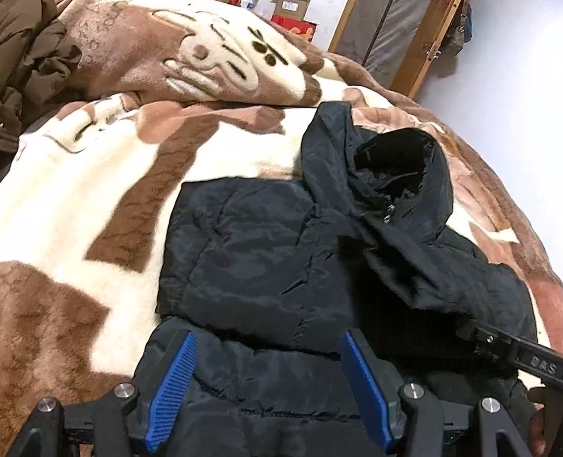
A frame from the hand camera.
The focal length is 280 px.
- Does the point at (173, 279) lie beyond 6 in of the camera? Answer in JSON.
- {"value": true}
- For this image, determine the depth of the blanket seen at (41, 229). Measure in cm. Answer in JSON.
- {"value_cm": 22.7}
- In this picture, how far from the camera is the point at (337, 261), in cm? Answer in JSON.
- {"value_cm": 25.6}
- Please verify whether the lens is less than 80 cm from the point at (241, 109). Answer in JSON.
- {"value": true}
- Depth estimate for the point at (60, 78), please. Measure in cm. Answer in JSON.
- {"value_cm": 33.1}
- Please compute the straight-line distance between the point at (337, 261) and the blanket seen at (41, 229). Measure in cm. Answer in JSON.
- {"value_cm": 31.5}
